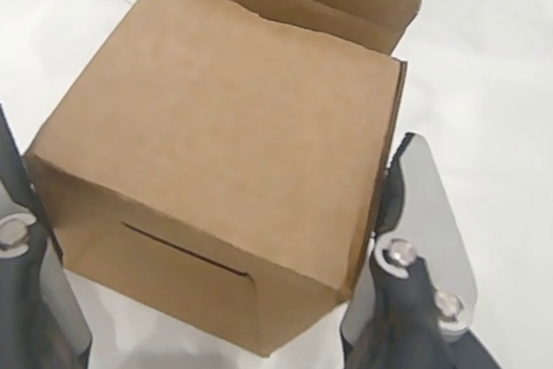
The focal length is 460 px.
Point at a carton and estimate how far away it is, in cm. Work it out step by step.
Pixel: (222, 126)
Endpoints: (92, 60), (378, 187)
Span in pixels = √((378 − 92)² + (187 − 60)²) = 313 px
Actual span ≈ 7.7 cm
Depth = focal length × actual span / span in pixels = 460 × 7.7 / 313 = 11.3 cm
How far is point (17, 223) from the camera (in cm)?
8.8
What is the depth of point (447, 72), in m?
0.260
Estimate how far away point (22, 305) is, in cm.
7.6
